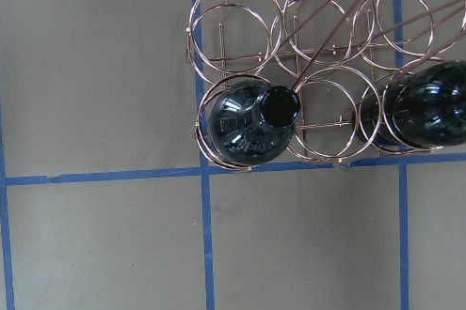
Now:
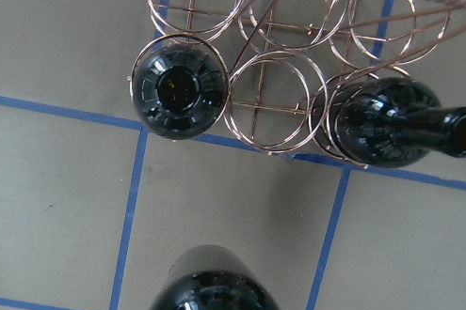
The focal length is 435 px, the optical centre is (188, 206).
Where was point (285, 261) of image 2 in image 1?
[368, 266]
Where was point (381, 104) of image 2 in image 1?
[438, 88]
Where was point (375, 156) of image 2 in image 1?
[443, 135]
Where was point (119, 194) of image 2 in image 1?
[194, 239]
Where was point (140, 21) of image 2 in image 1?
[180, 80]
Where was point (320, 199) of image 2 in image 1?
[385, 199]
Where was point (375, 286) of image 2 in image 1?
[461, 270]
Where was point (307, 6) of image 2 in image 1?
[326, 29]
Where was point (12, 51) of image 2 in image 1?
[72, 131]
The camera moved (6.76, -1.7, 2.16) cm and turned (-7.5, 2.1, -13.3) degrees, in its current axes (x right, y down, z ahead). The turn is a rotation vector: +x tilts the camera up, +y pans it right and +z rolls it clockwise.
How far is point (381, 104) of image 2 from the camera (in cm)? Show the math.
Match in image 1: (438, 88)
Lens distortion: small
With the camera's turn undone = (438, 88) rotated by (7.5, -2.1, 13.3) degrees = (453, 89)
Shift in x = 453 - 381 = 72 px
Pixels from centre = 453 - 188 = 265 px
Depth = (focal length · move right - pixels from centre · move ahead) / shift = (435 · 6.76 - 265 · 2.16) / 72 = (2940.6 - 572.4) / 72 = 2368.2 / 72 = 32.9 cm
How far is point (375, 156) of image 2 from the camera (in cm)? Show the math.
Match in image 1: (443, 135)
Lens distortion: small
With the camera's turn undone = (443, 135) rotated by (7.5, -2.1, 13.3) degrees = (443, 137)
Shift in x = 443 - 375 = 68 px
Pixels from centre = 443 - 188 = 255 px
Depth = (focal length · move right - pixels from centre · move ahead) / shift = (435 · 6.76 - 255 · 2.16) / 68 = (2940.6 - 550.8) / 68 = 2389.8 / 68 = 35.1 cm
